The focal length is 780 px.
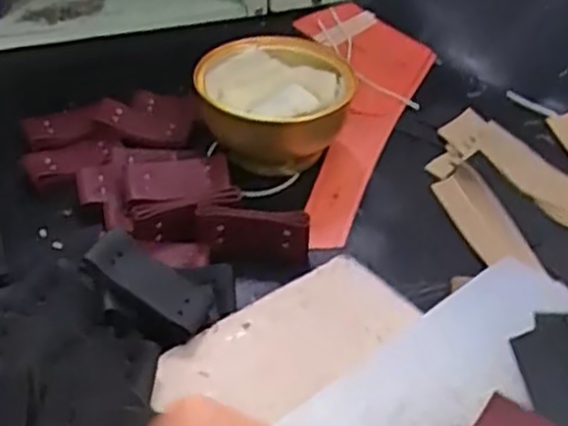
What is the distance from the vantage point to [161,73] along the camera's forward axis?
2.267ft

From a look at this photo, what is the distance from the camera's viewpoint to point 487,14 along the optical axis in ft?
2.04

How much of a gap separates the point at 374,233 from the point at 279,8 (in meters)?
0.29

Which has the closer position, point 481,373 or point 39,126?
point 481,373

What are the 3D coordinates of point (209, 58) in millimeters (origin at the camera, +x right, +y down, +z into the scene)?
(-50, -103, 521)

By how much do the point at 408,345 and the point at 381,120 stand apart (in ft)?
0.83

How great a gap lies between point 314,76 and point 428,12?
7.45 inches

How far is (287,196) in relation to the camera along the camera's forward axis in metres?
0.50

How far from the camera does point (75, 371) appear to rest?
1.038ft

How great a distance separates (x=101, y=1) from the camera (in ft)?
2.28

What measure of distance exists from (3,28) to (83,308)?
1.193 ft

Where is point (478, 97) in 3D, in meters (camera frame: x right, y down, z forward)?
(0.143, -0.085, 0.584)

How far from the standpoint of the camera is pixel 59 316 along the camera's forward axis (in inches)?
13.76

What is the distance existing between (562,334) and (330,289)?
0.358 ft

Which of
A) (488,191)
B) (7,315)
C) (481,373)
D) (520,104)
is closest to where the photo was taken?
(481,373)

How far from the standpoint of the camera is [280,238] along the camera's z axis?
1.439 feet

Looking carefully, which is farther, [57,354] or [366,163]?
[366,163]

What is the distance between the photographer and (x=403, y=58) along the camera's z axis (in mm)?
621

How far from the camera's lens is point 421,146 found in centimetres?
53.0

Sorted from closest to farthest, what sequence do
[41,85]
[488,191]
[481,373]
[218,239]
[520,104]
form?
[481,373] < [218,239] < [488,191] < [520,104] < [41,85]

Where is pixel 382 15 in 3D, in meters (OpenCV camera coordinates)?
(0.087, -0.176, 0.702)

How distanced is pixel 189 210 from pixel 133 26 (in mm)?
277

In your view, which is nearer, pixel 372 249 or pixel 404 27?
pixel 372 249
